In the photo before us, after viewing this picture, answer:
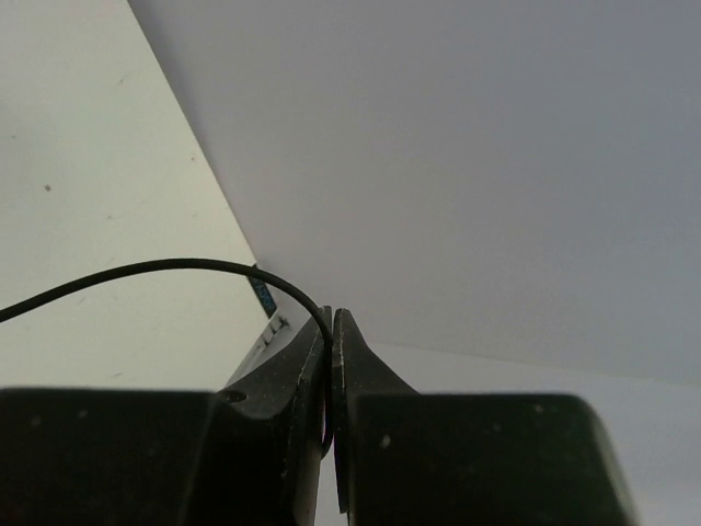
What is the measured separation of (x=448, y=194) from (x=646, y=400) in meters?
0.392

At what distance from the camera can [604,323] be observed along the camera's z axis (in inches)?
22.13

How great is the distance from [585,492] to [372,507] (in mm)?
15

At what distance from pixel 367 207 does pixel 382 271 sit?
11.3cm

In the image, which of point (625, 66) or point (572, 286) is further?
point (572, 286)

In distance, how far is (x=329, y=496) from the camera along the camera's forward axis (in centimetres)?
6.7

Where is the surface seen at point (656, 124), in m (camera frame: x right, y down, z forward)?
(0.285, -0.135, 0.395)

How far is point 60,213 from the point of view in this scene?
1.519ft

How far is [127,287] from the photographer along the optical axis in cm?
53.7

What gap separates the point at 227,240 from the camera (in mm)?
688

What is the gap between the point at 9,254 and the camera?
1.387 ft

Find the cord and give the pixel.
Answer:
[164,265]

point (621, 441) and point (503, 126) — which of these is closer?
point (503, 126)

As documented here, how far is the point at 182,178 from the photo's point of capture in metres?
0.603

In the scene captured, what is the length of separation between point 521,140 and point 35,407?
0.491 meters

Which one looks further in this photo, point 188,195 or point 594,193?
point 188,195

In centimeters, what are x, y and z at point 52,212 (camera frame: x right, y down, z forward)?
(-32.1, -6.2, 45.5)

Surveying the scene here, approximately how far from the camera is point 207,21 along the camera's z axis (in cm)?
50.4
